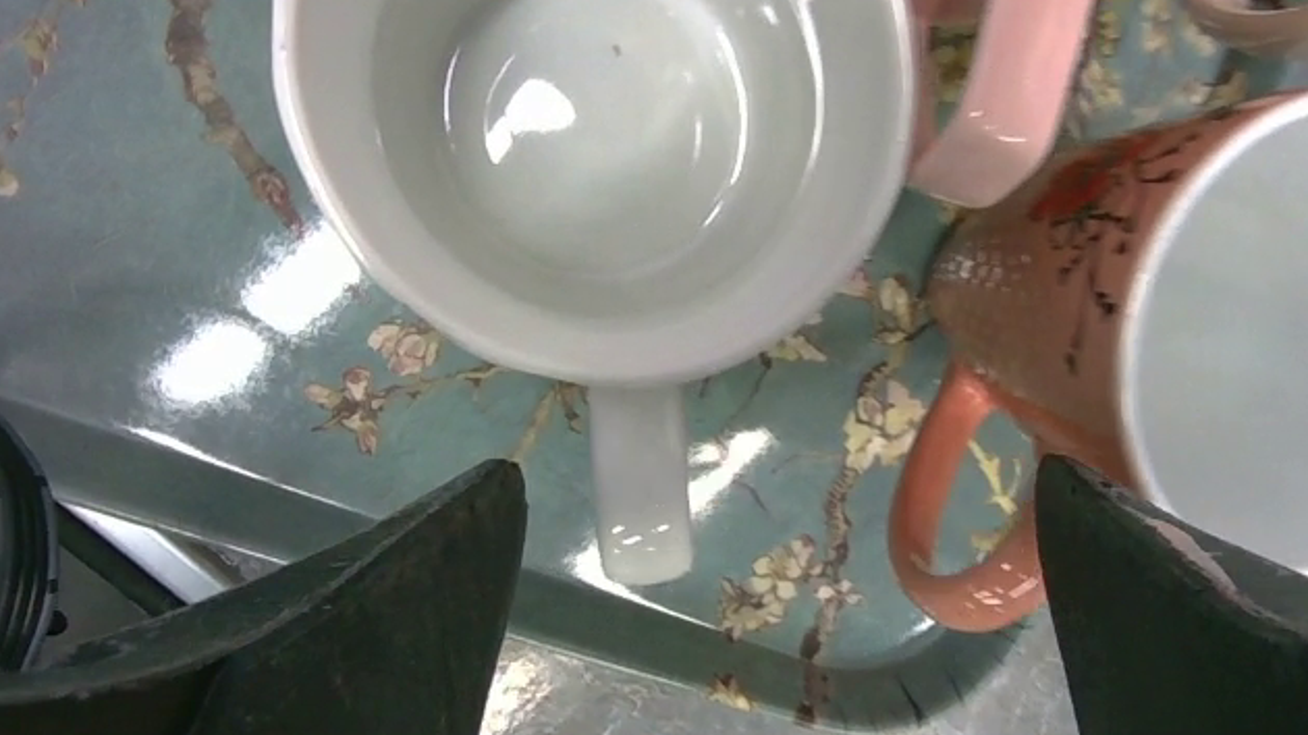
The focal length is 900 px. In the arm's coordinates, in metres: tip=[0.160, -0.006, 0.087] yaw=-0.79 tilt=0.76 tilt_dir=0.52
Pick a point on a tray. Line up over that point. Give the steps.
Tray: at (133, 289)
Going straight down, the gripper lands at: (702, 399)
Offset right in the picture ≈ -0.123 m
Offset up in the picture ≈ 0.031 m
Picture right, in the arm's axes = (cos(yaw), sin(yaw)) = (cos(-0.79), sin(-0.79)) = (0.704, -0.710)
Picture up, in the arm's axes = (-sin(yaw), cos(yaw)) = (0.710, 0.704)
Move = offset right × picture right + offset up × picture up = -0.123 × (0.704, -0.710) + 0.031 × (0.710, 0.704) = (-0.065, 0.109) m
Goal = tip + move = (0.160, -0.006) + (-0.065, 0.109) = (0.095, 0.103) m
Distance to move = √((-0.065)² + 0.109²) = 0.127 m
Lined up before the move (within 0.02 m)? 0.127 ≥ 0.02, so no
